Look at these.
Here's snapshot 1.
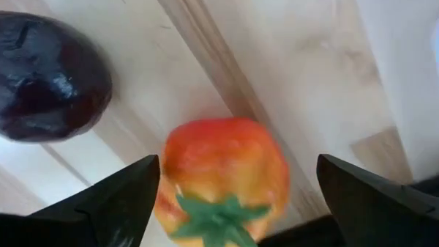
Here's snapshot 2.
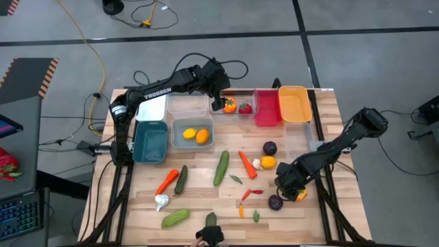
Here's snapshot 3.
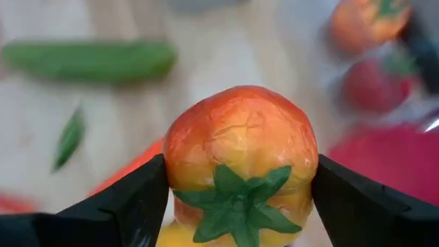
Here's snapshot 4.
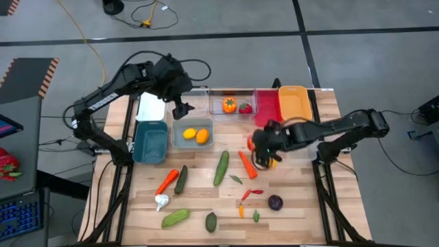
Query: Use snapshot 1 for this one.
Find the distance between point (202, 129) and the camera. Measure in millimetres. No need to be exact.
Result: 121 millimetres
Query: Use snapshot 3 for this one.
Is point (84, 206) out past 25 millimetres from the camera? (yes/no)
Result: yes
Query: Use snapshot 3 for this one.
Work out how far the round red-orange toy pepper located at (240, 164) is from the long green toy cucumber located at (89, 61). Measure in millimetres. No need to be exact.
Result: 208 millimetres
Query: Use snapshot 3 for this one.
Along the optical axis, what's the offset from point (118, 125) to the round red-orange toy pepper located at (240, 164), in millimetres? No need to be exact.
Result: -169 millimetres
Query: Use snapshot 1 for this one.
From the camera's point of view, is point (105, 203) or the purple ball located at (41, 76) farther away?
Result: the purple ball located at (41, 76)
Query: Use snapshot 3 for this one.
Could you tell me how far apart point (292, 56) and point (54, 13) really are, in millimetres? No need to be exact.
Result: 288 millimetres
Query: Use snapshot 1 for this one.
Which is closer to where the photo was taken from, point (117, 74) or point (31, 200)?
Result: point (117, 74)
